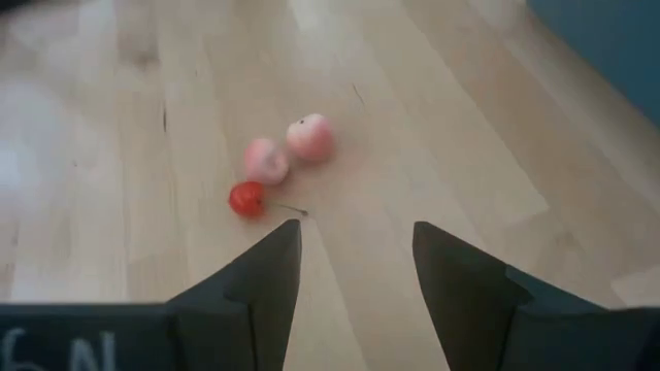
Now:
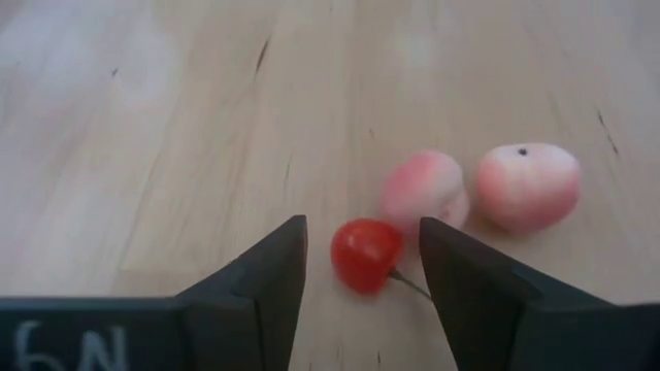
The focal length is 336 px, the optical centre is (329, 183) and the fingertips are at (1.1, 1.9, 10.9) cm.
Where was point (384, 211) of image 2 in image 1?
[246, 175]
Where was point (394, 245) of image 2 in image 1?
[256, 188]
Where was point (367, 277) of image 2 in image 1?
[250, 209]
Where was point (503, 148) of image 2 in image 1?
[293, 123]
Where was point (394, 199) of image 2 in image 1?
[247, 168]
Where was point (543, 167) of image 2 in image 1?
[309, 126]
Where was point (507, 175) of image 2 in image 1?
[296, 136]
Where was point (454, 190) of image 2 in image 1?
[270, 153]
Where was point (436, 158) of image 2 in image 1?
[257, 141]
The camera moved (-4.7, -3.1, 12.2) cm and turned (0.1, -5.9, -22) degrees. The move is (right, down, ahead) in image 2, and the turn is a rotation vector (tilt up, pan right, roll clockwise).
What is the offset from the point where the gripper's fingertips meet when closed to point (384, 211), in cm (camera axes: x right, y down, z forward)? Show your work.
In image 1: (246, 175)
Lens distortion: small
With the camera's turn undone = (246, 175) rotated by (-0.1, 5.9, 22) degrees = (290, 152)
Parallax in x = 290 - 384 = -94 px
Pixels from centre = 290 - 329 = -39 px
Depth = (focal length * move right - pixels from centre * move ahead) / parallax = (336 * (-4.7) - (-39) * 12.2) / (-94) = (-1579.2 - (-475.8)) / (-94) = -1103.4 / (-94) = 11.7 cm
Right of the camera = (x - centre x) * depth / focal length = (384 - 329) * 11.7 / 336 = 1.9 cm
Down from the camera = (y - centre y) * depth / focal length = (211 - 183) * 11.7 / 336 = 1.0 cm
From the fingertips = (right, down, depth) - fingertips = (1.9, 1.0, 11.7) - (1.1, 1.9, 10.9) = (0.8, -0.9, 0.8) cm
Between the fingers? maybe
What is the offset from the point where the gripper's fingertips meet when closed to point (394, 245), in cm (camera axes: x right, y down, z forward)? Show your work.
In image 1: (256, 188)
Lens distortion: small
With the camera's turn undone = (256, 188) rotated by (-0.1, 5.9, 22) degrees = (294, 168)
Parallax in x = 294 - 394 = -100 px
Pixels from centre = 294 - 329 = -35 px
Depth = (focal length * move right - pixels from centre * move ahead) / parallax = (336 * (-4.7) - (-35) * 12.2) / (-100) = (-1579.2 - (-427)) / (-100) = -1152.2 / (-100) = 11.5 cm
Right of the camera = (x - centre x) * depth / focal length = (394 - 329) * 11.5 / 336 = 2.2 cm
Down from the camera = (y - centre y) * depth / focal length = (245 - 183) * 11.5 / 336 = 2.1 cm
From the fingertips = (right, down, depth) - fingertips = (2.2, 2.1, 11.5) - (1.1, 1.9, 10.9) = (1.1, 0.2, 0.6) cm
Between the fingers? yes
